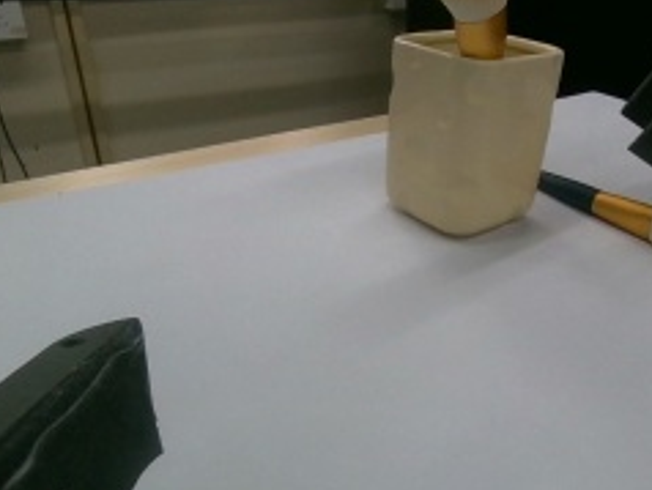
width (the cream ceramic cup at (469,102)):
10 centimeters
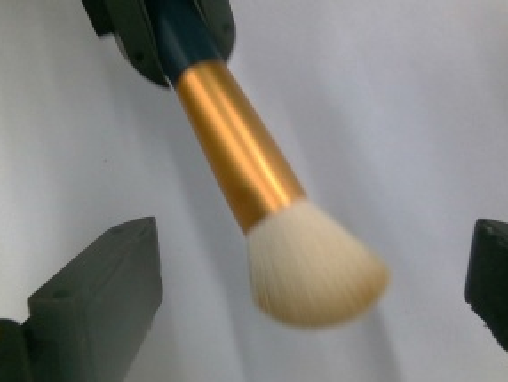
width (the gold ferrule at (256,178)):
2 centimeters
